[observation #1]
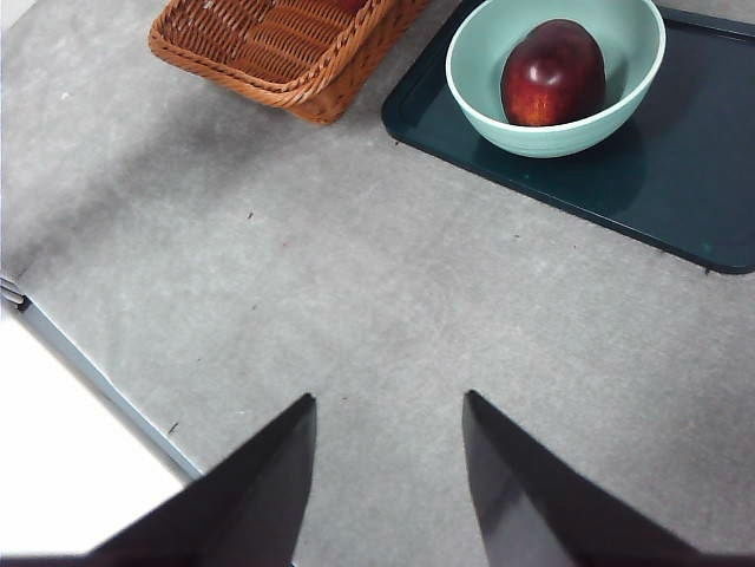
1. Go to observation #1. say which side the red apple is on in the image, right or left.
right
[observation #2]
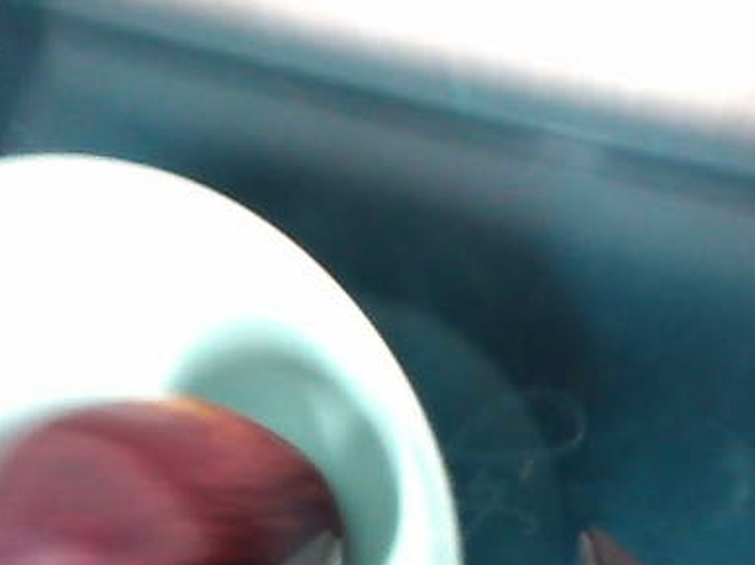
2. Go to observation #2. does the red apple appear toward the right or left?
left
